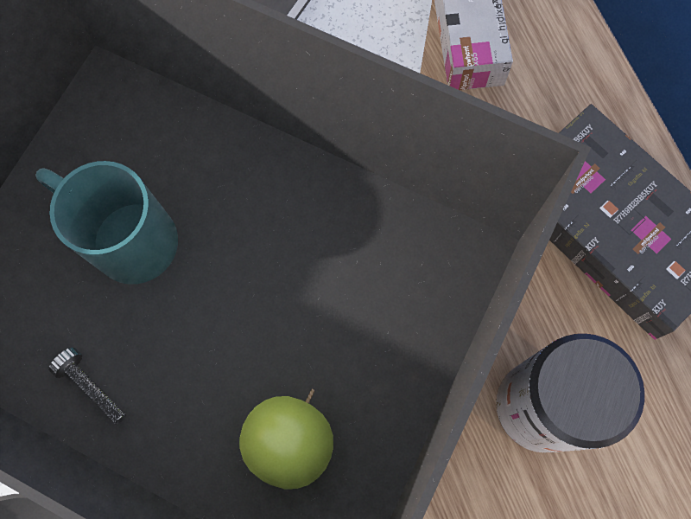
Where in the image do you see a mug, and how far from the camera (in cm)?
(110, 217), 58.1 cm

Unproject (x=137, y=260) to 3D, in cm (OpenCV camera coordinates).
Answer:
(-14.8, 0.1, 52.5)

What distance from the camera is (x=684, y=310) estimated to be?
1.704 feet

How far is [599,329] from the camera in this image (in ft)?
1.818

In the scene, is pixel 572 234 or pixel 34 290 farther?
pixel 34 290

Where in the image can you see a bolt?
(72, 368)

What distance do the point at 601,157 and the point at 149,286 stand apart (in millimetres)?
357

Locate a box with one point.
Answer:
[628, 226]

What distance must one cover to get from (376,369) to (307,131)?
0.627 feet

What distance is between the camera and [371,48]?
62.4cm

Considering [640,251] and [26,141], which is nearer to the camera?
[640,251]

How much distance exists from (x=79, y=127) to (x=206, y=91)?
110 millimetres

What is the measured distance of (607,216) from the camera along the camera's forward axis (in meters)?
0.539

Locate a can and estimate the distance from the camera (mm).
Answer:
[572, 396], 422 mm

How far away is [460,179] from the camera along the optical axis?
521 millimetres

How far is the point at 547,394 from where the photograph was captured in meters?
0.423

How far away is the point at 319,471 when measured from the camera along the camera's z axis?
48.9cm

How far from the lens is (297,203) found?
58.4 centimetres

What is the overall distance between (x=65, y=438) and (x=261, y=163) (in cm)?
25.5

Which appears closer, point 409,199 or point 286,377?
point 286,377

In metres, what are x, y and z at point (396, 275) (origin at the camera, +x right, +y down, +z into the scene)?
(0.039, 0.012, 0.566)
